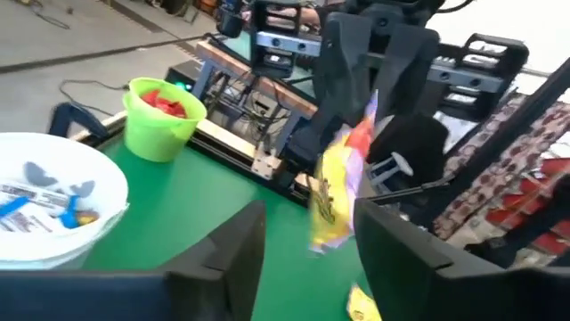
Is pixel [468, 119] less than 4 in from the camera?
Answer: nope
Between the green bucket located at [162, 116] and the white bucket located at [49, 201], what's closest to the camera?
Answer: the white bucket
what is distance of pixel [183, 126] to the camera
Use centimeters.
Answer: approximately 53.3 cm
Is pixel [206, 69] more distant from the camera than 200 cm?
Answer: nope
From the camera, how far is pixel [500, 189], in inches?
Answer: approximately 87.1 in
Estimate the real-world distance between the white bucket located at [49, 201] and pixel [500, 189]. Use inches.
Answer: approximately 106.5 in
